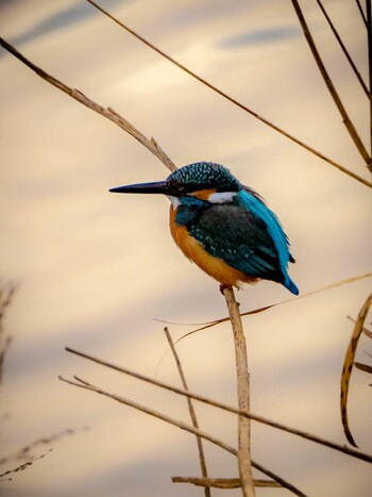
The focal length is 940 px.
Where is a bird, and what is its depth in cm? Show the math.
Location: (222, 226)
Edges: (167, 179), (297, 287)
Span in pixels = √((297 - 167)² + (287 - 179)²) = 169 px
Physical span ≈ 12.5 cm
Distance = focal length · physical span / span in pixels = 940 · 12.5 / 169 = 69.5 cm
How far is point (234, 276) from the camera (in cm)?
71.8
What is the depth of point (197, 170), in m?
0.668
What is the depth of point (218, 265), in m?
0.715
